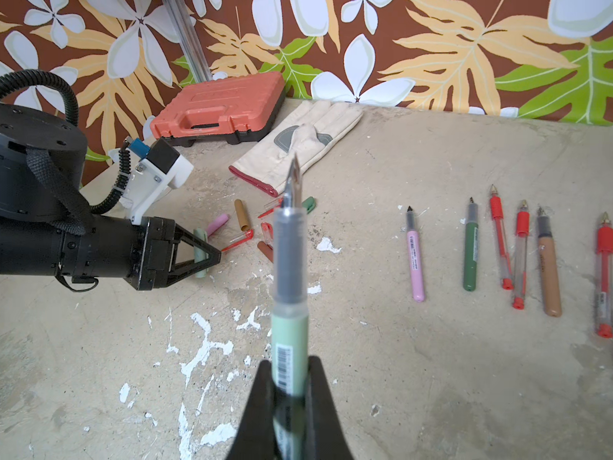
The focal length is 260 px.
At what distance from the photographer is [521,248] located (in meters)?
0.29

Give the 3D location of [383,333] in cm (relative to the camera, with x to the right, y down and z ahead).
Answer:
(7.4, 9.5, 26.3)

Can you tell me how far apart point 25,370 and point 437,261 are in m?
0.51

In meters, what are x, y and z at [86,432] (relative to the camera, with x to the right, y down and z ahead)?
(-0.222, 0.191, 0.239)

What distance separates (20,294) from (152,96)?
51.2 cm

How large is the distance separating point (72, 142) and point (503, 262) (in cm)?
40.0

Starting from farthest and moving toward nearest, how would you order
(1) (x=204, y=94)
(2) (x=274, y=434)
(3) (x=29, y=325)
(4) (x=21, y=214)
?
(1) (x=204, y=94) > (3) (x=29, y=325) > (4) (x=21, y=214) > (2) (x=274, y=434)

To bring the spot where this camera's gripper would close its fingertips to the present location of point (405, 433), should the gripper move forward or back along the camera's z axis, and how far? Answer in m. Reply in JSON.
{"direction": "forward", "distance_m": 0.120}

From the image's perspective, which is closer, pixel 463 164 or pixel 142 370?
pixel 142 370

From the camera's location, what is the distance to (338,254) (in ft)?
1.07

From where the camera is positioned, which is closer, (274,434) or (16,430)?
(274,434)

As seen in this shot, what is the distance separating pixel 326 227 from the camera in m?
0.35

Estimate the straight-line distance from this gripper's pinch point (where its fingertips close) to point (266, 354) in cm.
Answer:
18.6

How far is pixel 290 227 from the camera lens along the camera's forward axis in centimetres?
7.5

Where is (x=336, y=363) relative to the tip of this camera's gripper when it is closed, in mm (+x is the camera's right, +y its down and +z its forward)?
(36, 68, 157)

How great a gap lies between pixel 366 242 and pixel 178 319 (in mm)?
247

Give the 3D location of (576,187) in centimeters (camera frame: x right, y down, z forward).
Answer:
(31.5, -4.7, 33.8)

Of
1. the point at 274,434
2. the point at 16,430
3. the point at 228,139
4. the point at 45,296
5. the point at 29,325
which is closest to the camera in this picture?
the point at 274,434

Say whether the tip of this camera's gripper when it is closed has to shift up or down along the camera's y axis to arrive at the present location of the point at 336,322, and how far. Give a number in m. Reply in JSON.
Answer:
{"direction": "down", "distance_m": 0.040}

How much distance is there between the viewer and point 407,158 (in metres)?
0.41

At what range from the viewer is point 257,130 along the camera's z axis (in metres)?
0.49

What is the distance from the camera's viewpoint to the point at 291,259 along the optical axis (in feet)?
0.25

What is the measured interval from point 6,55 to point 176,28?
1.209ft

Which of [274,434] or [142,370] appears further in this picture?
[142,370]

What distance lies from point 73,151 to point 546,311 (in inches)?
15.98

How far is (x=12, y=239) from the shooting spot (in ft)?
0.57

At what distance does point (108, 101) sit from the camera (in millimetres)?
562
